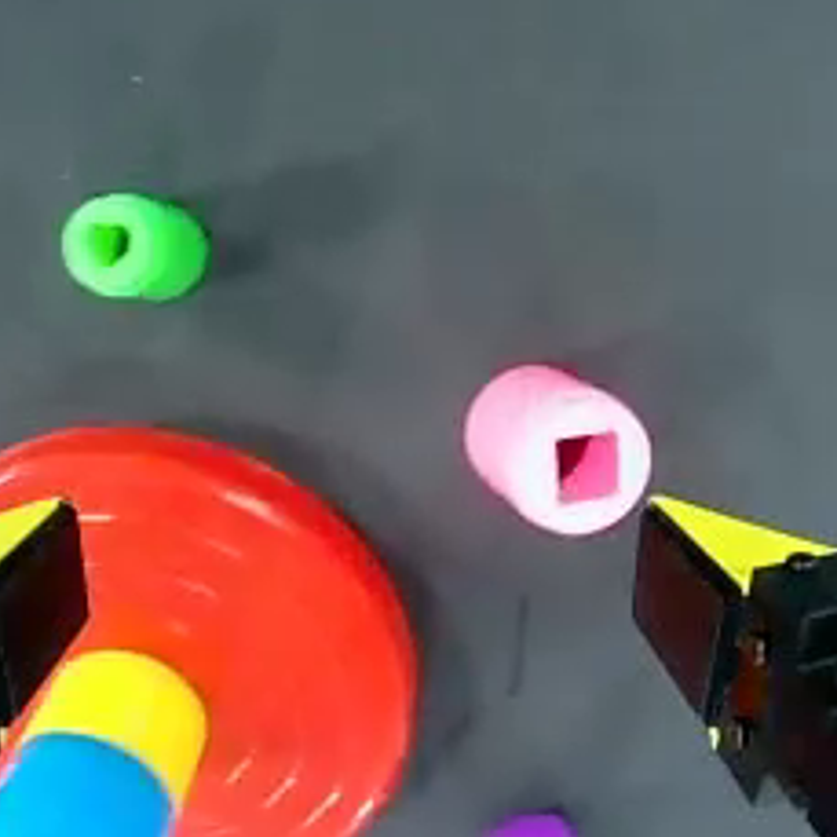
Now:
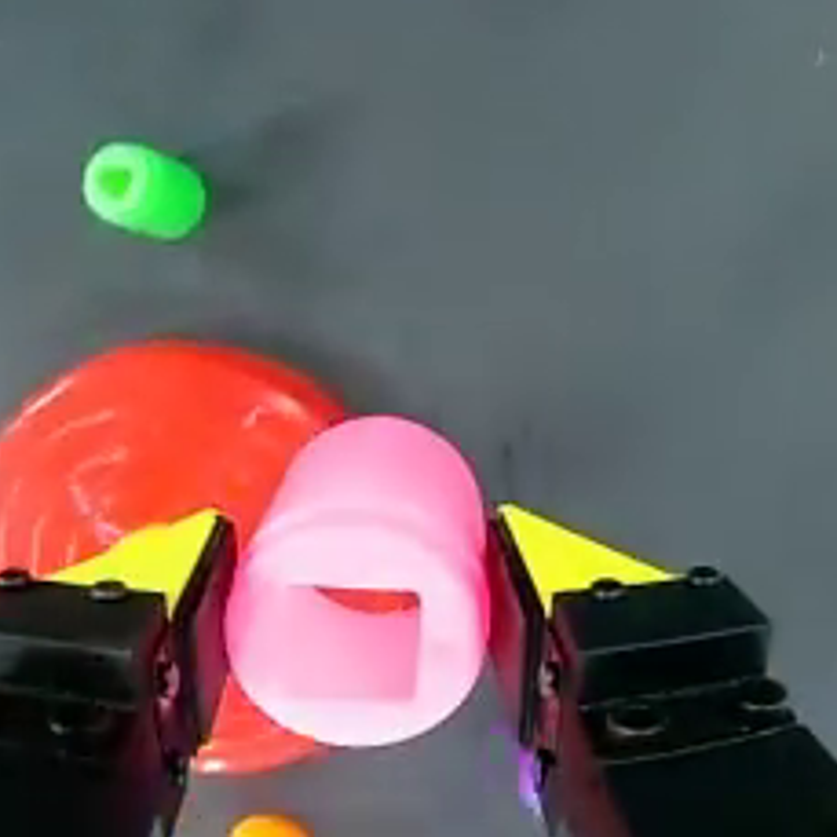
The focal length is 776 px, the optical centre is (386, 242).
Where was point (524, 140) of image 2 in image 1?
[582, 231]
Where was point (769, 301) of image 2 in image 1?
[811, 431]
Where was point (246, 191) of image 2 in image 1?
[252, 254]
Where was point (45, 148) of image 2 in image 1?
[3, 164]
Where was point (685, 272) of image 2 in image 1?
[733, 395]
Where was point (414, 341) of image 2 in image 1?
[431, 452]
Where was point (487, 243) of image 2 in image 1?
[527, 346]
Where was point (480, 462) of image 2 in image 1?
[489, 588]
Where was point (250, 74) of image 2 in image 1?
[266, 109]
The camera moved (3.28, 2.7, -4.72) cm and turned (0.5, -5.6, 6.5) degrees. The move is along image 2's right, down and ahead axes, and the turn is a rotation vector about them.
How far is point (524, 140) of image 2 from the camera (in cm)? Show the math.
In image 1: (582, 231)
Lens distortion: small
Without the rotation = (582, 231) rotated by (-0.5, 5.6, -6.5) degrees = (663, 210)
Shift in x = 663 - 524 = 139 px
Pixels from centre = 663 - 386 = 277 px
Depth = (focal length * move right - pixels from centre * move ahead) / shift = (776 * 3.28 - 277 * (-4.72)) / 139 = (2545.28 - (-1307.44)) / 139 = 3852.72 / 139 = 27.7 cm
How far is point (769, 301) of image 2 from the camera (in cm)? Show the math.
In image 1: (811, 431)
Lens distortion: too large to triangulate
Depth: about 26.5 cm
